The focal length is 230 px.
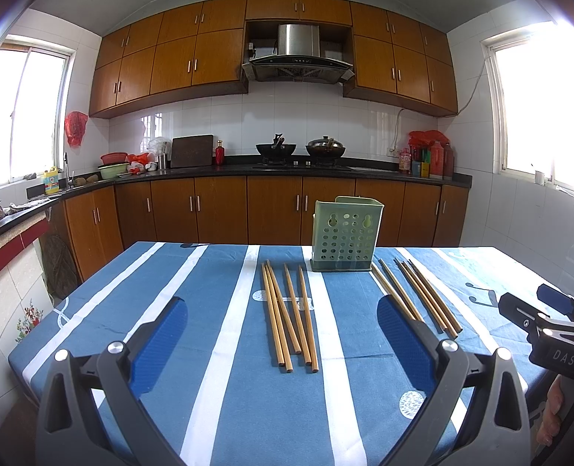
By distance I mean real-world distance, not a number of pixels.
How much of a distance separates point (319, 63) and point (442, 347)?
1875mm

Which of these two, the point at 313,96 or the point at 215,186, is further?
the point at 313,96

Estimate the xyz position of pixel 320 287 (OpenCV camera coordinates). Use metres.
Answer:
(0.061, 0.099, 0.403)

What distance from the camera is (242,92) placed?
5.807 feet

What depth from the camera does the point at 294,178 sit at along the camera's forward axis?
153.0 cm

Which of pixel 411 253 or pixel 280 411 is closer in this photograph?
pixel 280 411

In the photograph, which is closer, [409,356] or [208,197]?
[409,356]

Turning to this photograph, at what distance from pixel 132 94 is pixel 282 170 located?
5.187ft

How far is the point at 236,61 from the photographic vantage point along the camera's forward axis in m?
1.397

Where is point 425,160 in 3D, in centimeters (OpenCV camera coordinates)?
(135.6, -71.3, 186.5)

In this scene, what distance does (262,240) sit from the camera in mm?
1667

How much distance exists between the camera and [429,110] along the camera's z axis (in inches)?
67.97

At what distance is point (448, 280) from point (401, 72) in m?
1.937

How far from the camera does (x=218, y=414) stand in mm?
162

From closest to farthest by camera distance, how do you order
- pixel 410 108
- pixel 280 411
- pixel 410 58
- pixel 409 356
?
pixel 409 356 < pixel 280 411 < pixel 410 58 < pixel 410 108

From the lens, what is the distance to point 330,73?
155.1 centimetres

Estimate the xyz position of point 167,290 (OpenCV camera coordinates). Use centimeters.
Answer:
(-21.5, 10.3, 36.2)

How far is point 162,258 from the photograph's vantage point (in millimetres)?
476

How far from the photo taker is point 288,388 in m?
0.202

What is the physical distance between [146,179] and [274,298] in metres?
1.623

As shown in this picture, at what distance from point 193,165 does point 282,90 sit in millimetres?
1082

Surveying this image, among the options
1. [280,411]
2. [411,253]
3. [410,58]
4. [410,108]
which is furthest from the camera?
[410,108]

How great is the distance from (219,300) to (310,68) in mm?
1837
